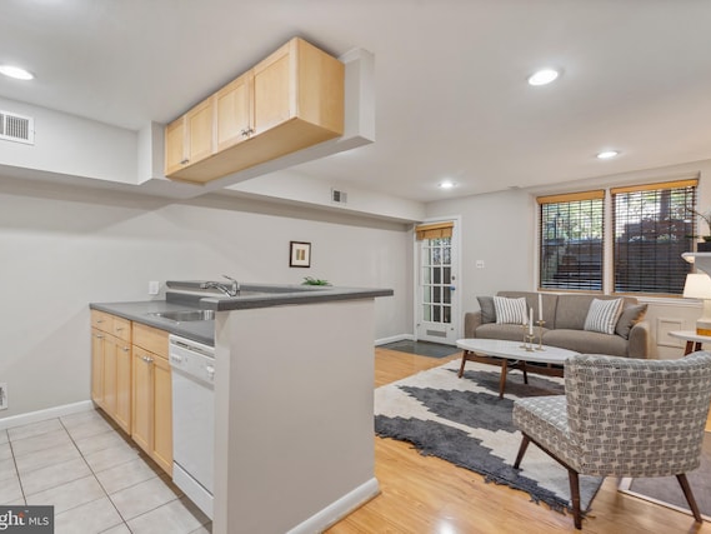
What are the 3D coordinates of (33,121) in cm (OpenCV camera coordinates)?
(-225, -101, 259)

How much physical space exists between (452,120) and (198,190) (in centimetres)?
231

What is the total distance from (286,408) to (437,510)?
3.24 ft

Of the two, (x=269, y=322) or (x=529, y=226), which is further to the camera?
(x=529, y=226)

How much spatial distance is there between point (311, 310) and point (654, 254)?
4630mm

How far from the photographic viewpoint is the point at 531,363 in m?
4.43

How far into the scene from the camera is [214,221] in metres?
3.99

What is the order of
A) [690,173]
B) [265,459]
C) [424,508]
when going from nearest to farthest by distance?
[265,459]
[424,508]
[690,173]

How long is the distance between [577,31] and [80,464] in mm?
3725

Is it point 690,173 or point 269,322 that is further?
point 690,173

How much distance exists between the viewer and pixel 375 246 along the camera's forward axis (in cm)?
589

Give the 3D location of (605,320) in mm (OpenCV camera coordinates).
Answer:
(2899, 624, 4054)

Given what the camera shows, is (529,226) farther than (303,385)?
Yes

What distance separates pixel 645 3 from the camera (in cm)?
156

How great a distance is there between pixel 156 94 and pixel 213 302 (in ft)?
5.97

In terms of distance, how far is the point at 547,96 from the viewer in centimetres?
240

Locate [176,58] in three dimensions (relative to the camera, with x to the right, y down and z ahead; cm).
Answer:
(-99, -116, 203)

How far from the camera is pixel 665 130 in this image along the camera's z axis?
2.94 meters

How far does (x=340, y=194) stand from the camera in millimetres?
4752

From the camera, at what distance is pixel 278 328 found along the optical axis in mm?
1568

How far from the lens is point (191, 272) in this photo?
3795 mm

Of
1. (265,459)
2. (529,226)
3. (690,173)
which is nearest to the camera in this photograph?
(265,459)

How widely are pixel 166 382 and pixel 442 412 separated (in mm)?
2143
